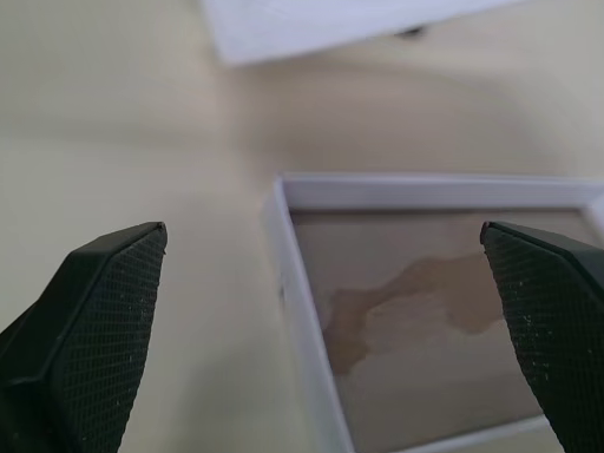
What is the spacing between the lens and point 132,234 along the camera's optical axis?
87mm

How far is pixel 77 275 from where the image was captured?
0.068 m

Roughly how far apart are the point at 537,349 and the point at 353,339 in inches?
3.22

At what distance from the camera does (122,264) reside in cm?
7.5

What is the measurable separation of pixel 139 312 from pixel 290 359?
73mm

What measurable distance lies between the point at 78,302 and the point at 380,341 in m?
0.119

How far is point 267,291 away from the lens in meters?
0.159

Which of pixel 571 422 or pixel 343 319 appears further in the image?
pixel 343 319

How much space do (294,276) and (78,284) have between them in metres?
0.097

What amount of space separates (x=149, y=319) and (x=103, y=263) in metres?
0.024

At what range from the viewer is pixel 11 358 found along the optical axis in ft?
0.185

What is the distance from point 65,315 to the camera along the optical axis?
6.1 centimetres

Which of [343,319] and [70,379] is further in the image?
[343,319]

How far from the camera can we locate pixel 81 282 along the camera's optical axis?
66 mm

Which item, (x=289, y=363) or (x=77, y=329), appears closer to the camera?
(x=77, y=329)

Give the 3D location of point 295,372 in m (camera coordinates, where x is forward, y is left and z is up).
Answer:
(0.145, 0.002, -0.045)

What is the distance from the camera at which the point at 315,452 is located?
0.133 m

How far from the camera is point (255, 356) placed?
0.467 feet

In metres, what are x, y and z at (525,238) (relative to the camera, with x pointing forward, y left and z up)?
(0.088, -0.042, -0.002)

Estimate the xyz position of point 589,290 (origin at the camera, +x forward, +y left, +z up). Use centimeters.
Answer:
(6.9, -4.2, -0.9)
